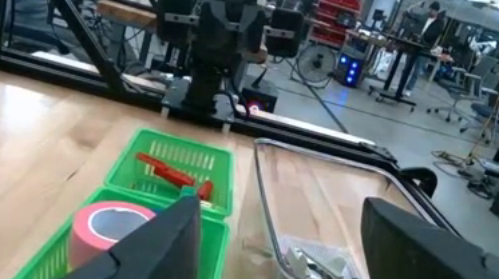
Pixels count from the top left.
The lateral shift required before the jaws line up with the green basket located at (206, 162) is 5.6 centimetres left.
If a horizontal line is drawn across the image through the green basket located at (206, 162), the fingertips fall below it.
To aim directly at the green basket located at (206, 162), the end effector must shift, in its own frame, down.
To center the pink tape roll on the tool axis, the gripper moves 9.5 centimetres left and 8.3 centimetres down.
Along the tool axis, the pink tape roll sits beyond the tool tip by 13.8 centimetres.
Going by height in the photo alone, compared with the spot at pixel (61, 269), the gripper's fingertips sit higher.
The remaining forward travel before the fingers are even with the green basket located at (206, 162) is 37.1 centimetres.
